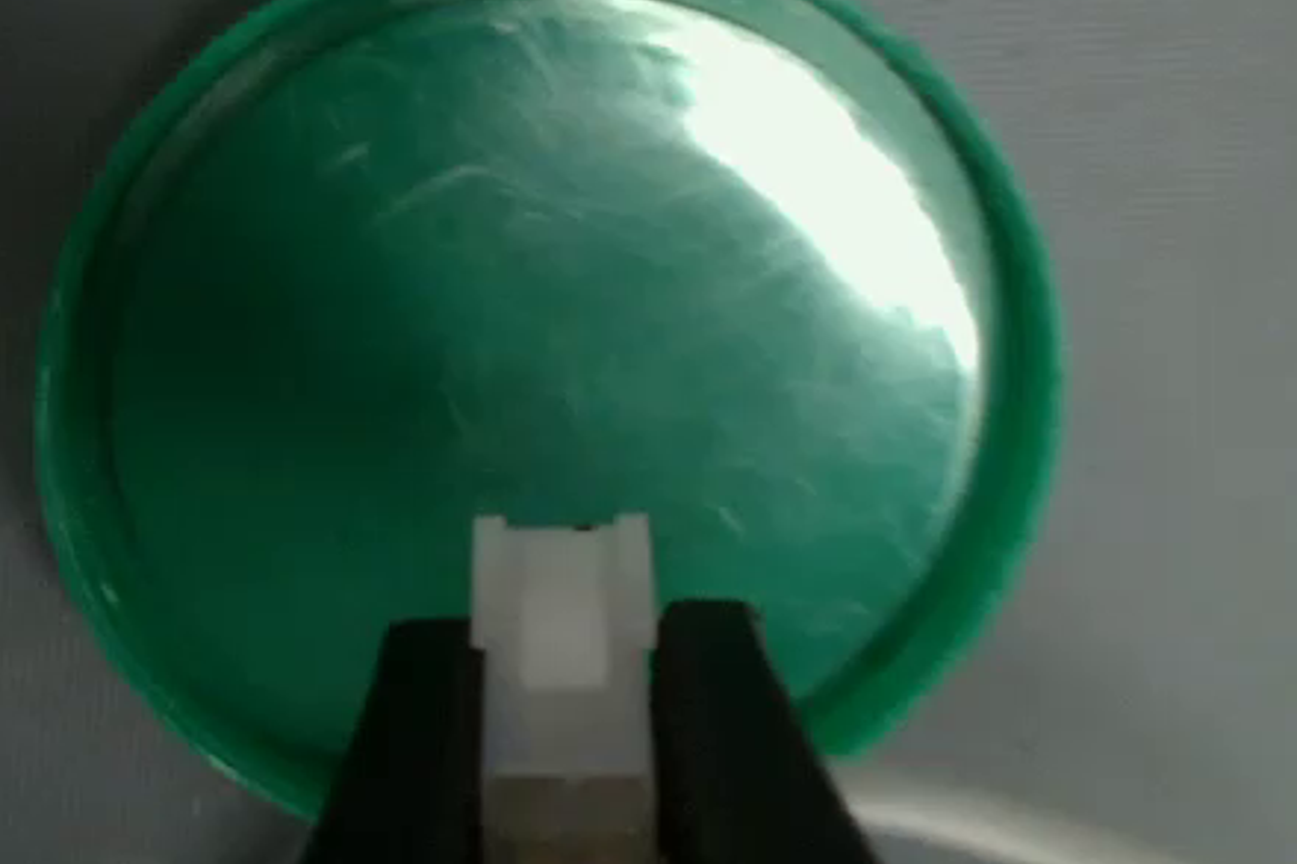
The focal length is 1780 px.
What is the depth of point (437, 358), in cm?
15.5
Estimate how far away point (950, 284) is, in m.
0.155
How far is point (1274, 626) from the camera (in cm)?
17.2
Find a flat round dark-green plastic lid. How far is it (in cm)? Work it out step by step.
Pixel: (543, 352)
Endpoints: (37, 409), (1050, 297)
Size in pixels = sqrt((1050 - 37)^2 + (409 - 297)^2) = 1019 px
Physical size ≈ 8.8 cm
Depth = focal length * physical size / size in pixels = 1780 * 8.8 / 1019 = 15.4 cm
